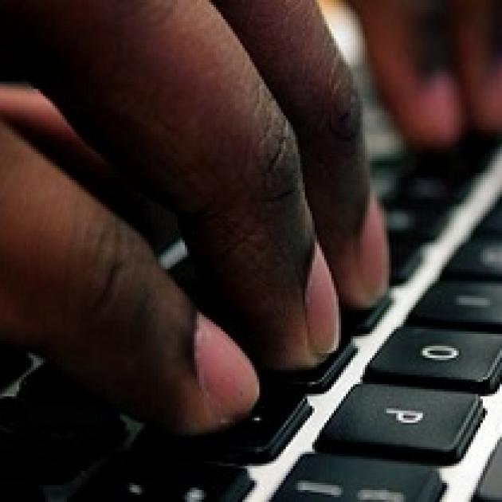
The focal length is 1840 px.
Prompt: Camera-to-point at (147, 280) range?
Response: 16.0cm

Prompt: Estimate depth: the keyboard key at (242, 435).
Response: 16.6cm

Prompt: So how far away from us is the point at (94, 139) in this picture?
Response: 16.8cm

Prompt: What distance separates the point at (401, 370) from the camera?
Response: 17.9cm

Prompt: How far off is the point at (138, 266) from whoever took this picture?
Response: 16.0cm

